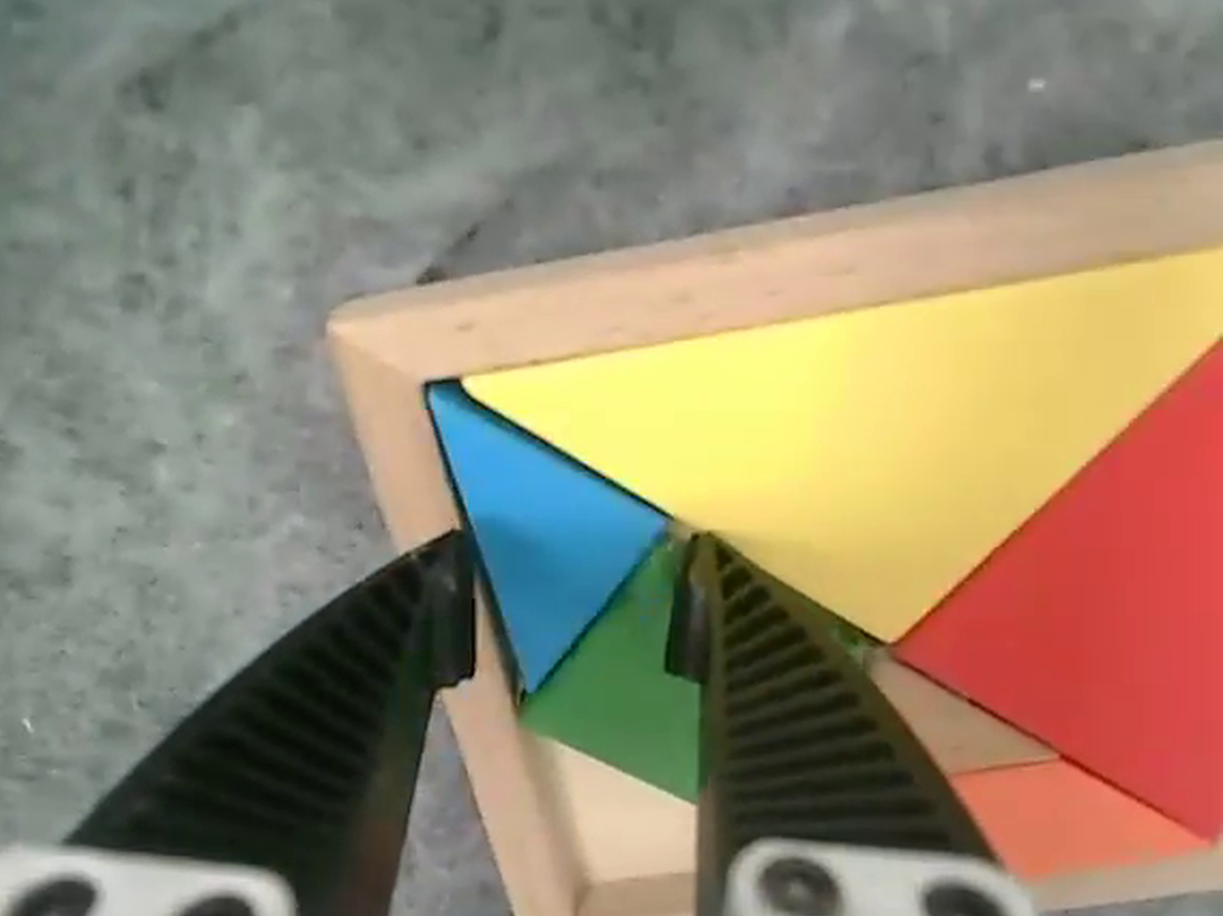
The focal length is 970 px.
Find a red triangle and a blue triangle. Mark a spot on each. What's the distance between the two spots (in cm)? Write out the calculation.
Red triangle: at (1082, 633), depth ≈ 13.8 cm
Blue triangle: at (563, 537), depth ≈ 13.2 cm
Offset in the image plane ≈ 7.5 cm
Depth offset = 13.8 − 13.2 = 0.6 cm
Distance = √(offset in the image plane² + depth offset²) = √(7.5² + 0.6²) = 7.5 cm
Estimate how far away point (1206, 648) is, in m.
0.139
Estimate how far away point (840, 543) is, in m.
0.132
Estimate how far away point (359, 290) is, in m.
0.127
